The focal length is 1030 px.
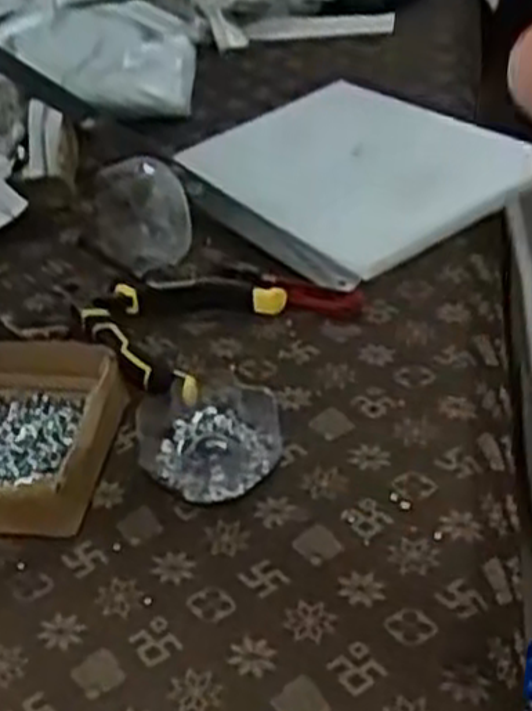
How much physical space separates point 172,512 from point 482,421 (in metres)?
0.186

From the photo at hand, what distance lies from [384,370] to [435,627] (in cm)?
19.1

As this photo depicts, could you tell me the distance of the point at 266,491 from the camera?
0.538 m

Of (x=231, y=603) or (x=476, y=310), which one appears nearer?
(x=231, y=603)

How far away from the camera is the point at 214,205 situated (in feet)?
2.459

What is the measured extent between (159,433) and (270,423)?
2.43 inches

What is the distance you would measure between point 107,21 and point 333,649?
67.5cm

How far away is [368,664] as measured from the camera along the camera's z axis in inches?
17.63

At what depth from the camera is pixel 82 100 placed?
871 mm

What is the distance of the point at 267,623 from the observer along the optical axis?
468 millimetres

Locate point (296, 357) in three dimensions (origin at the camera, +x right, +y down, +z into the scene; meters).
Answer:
(0.018, 0.002, 0.634)

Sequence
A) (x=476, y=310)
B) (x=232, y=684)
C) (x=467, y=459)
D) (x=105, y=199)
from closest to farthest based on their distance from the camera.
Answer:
1. (x=232, y=684)
2. (x=467, y=459)
3. (x=476, y=310)
4. (x=105, y=199)

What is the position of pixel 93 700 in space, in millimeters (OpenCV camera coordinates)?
(-76, 153, 441)

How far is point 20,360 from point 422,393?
236 millimetres

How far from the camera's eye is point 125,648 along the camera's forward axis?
46.3 centimetres

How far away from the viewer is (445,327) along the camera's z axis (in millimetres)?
644

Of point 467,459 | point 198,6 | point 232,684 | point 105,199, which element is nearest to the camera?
point 232,684

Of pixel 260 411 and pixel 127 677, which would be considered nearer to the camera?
pixel 127 677

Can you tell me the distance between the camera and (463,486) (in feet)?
1.760

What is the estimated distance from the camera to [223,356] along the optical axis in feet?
2.086

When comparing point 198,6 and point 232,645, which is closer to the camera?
point 232,645

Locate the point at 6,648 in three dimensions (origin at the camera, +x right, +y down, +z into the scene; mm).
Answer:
(-122, 137, 465)

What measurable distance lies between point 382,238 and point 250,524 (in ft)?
1.253
